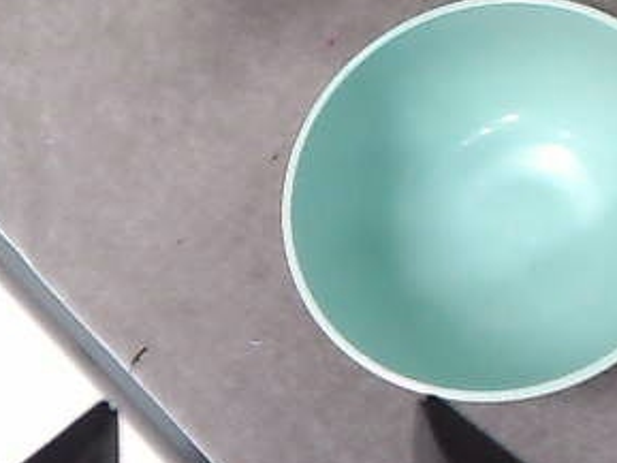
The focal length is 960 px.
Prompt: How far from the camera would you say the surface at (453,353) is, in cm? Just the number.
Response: 29.4

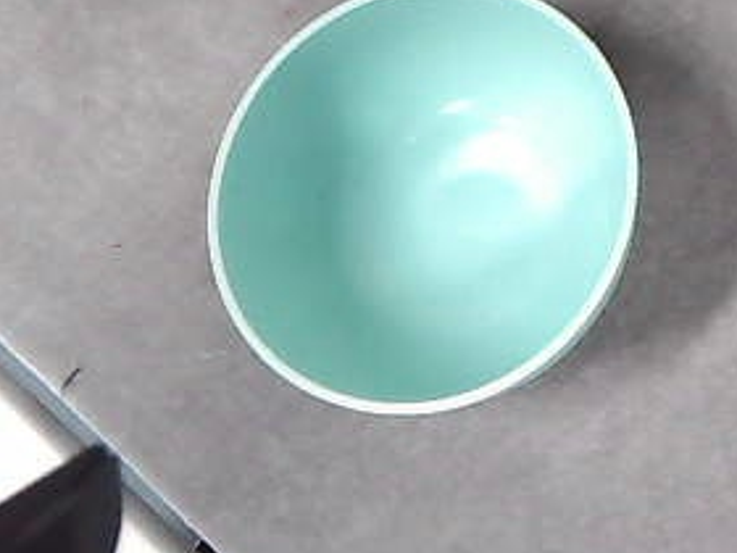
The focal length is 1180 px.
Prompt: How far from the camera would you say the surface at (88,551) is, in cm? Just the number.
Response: 11.8

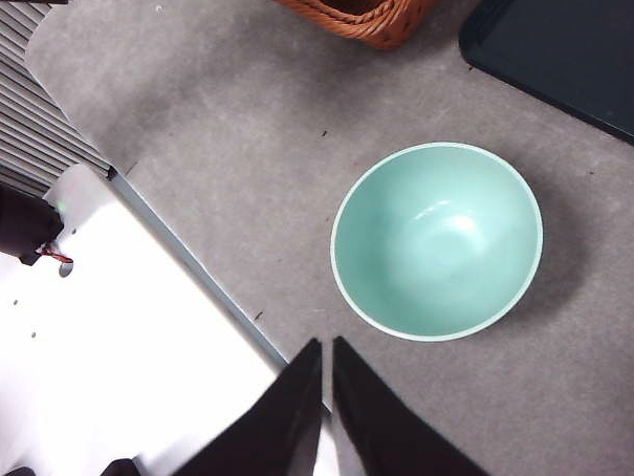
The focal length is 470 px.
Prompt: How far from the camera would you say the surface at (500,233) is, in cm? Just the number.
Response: 29.3

